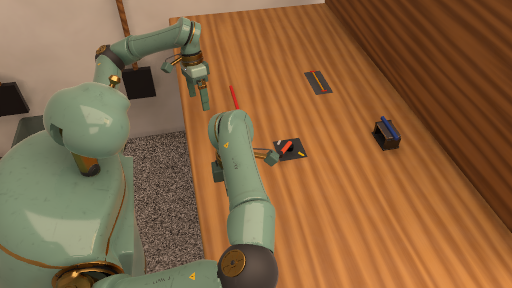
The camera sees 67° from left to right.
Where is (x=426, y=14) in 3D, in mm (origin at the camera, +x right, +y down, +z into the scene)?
(560, -425, 1272)

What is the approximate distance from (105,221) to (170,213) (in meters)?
1.45

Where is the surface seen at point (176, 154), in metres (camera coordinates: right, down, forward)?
(-0.502, 0.066, 2.444)

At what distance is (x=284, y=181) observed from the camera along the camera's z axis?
1.19 m

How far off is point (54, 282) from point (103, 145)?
0.26 meters

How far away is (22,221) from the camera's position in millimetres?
667

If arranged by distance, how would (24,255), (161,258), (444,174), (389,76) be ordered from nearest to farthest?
1. (24,255)
2. (444,174)
3. (389,76)
4. (161,258)

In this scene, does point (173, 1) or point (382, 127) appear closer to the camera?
point (382, 127)

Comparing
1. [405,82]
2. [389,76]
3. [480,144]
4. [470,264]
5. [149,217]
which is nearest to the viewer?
[470,264]

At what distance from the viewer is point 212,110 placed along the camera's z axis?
1.43 metres

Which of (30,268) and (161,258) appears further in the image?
(161,258)

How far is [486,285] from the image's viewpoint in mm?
958

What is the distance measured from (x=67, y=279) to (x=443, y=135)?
115.7cm

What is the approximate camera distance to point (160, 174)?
2.33 m

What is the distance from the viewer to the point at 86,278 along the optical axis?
0.66 metres

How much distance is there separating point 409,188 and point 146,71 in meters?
1.55

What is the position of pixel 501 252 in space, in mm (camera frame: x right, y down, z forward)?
(648, 287, 1023)

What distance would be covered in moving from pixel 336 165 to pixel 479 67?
1.605 ft

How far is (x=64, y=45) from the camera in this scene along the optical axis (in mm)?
2019

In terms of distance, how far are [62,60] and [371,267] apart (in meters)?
1.88

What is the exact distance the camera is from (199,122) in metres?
1.38

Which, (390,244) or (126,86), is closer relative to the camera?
(390,244)

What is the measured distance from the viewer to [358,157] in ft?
4.15
